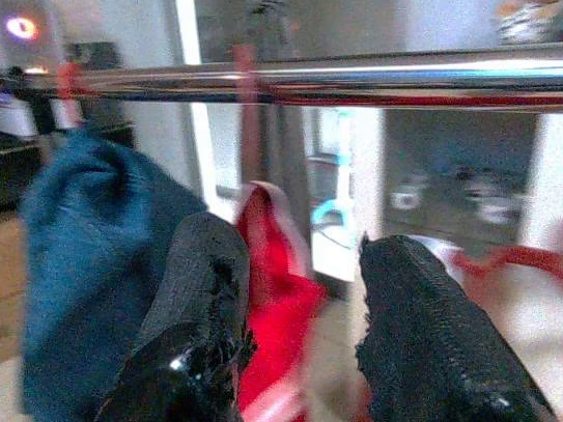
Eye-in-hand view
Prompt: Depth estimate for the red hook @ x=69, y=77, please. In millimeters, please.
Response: 287 millimeters

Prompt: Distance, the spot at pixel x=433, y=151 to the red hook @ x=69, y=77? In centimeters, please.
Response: 70.9 centimeters

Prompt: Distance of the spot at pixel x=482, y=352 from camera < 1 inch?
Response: no

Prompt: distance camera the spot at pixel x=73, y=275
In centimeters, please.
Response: 25.4 centimeters

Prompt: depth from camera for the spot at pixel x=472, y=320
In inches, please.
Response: 2.6 inches

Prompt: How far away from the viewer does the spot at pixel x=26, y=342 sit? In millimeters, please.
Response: 235 millimeters

